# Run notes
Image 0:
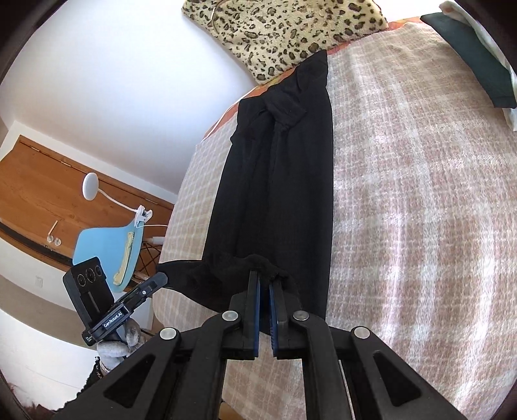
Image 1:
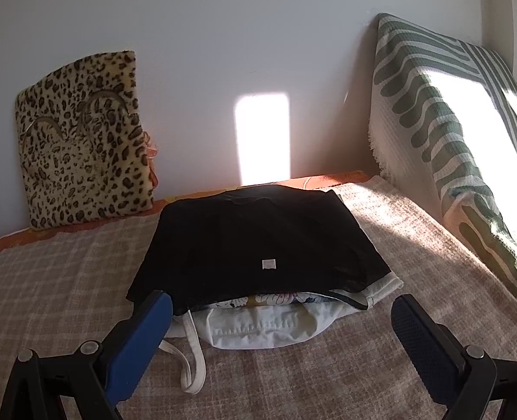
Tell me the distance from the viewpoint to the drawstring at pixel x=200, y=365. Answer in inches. The drawstring at pixel x=200, y=365 sits about 7.8 in away.
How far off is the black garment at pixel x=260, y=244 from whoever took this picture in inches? Depth: 10.7 in.
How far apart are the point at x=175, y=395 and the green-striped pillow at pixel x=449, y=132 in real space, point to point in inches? The distance is about 23.0 in.
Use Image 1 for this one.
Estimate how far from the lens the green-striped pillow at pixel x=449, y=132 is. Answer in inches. About 15.8 in.
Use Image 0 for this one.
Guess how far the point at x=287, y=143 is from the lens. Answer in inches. Maybe 10.1 in.
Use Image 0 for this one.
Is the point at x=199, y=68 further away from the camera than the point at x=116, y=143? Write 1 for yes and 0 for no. 0
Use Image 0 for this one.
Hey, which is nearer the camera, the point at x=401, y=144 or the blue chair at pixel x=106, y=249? The point at x=401, y=144 is nearer the lens.
